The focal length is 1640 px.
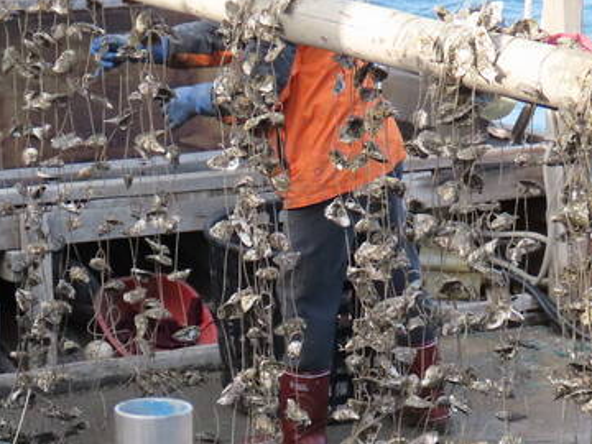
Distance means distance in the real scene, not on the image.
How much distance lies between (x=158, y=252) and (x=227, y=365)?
0.69 meters

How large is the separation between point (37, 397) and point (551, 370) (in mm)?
2535

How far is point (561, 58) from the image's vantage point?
142 inches

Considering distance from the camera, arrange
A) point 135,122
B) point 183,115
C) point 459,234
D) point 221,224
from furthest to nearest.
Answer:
point 135,122
point 183,115
point 221,224
point 459,234

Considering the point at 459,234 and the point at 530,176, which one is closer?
the point at 459,234

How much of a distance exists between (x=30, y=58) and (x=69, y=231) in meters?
0.81

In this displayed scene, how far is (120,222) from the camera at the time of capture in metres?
5.99

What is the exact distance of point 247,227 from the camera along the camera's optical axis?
4.60m

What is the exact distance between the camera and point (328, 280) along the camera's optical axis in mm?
5471

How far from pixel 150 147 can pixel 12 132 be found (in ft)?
2.69

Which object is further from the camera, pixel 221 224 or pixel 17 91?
pixel 17 91

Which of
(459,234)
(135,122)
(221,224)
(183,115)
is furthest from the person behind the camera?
(135,122)

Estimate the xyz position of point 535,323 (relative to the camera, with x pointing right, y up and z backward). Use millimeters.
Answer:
(985, -419, -6838)

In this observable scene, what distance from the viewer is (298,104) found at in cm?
526

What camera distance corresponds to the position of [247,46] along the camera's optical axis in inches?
175

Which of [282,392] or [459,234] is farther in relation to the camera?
[282,392]

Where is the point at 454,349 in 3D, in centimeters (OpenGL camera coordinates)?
(63, -51, -657)

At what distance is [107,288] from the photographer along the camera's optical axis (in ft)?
19.7

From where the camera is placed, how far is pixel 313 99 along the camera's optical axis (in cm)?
524

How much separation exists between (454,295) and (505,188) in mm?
2643

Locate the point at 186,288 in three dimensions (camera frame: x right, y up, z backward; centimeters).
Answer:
(-45, -28, -678)

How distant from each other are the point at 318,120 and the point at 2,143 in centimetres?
177

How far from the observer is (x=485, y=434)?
577 cm
